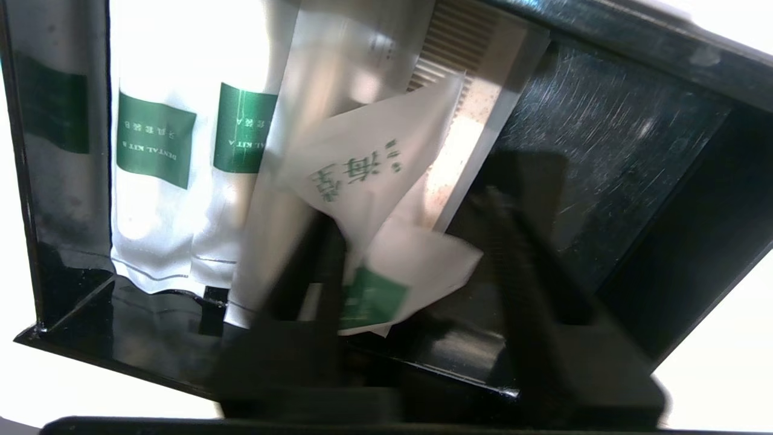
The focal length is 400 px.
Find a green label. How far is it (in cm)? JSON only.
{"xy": [154, 124], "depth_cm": 13.2}
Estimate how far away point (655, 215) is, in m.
0.139
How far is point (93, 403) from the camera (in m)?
0.223
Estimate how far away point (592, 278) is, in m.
0.155
